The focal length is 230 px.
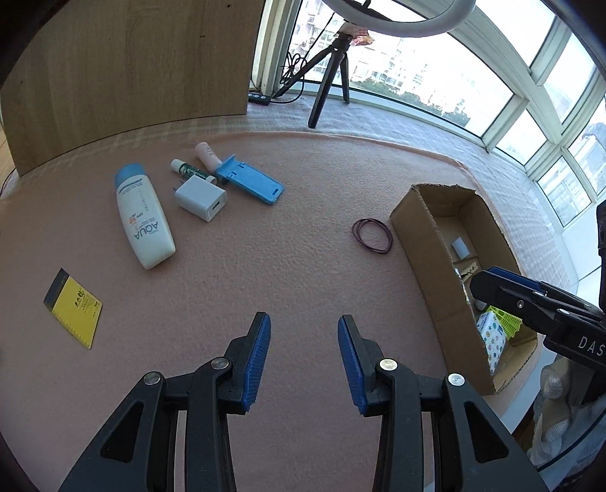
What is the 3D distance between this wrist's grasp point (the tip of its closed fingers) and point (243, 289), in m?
0.094

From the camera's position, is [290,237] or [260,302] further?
[290,237]

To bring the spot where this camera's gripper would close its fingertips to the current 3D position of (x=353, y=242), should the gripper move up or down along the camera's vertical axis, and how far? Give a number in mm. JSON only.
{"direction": "up", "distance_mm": 52}

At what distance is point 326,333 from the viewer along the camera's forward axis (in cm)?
20.5

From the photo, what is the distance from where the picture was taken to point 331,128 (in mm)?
377

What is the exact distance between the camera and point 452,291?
201 mm

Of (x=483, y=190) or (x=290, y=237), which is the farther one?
(x=483, y=190)

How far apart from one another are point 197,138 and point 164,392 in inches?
13.29

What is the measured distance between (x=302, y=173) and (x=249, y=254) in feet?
0.456

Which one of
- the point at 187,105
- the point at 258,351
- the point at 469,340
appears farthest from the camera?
the point at 187,105

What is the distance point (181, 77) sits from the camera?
0.799 ft

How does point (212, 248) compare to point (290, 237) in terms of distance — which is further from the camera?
point (290, 237)

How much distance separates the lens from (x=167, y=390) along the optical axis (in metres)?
0.063

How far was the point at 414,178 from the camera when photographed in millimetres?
359

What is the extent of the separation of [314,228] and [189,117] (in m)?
0.298

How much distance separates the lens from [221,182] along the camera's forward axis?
25.3 centimetres

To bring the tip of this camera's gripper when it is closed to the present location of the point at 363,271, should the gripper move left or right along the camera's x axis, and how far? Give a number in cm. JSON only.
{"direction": "right", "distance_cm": 6.3}

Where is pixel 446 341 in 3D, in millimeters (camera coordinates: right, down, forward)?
(157, 93, 213)

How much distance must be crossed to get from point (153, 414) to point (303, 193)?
266mm

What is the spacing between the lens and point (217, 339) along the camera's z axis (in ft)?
0.590

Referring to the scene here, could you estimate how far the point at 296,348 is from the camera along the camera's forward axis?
19.2cm

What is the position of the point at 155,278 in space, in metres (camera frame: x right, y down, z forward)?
(-0.142, 0.019, 0.188)

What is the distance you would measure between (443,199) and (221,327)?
32.3 centimetres

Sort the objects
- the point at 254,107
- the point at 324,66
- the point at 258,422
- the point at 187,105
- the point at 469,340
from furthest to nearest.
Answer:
the point at 324,66
the point at 254,107
the point at 187,105
the point at 469,340
the point at 258,422

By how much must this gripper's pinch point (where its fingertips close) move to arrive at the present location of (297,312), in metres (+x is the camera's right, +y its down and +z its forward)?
(-0.006, 0.015, 0.078)

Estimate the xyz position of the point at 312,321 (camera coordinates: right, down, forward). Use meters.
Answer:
(0.007, 0.058, 0.207)

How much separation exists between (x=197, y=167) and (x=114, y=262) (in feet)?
0.513
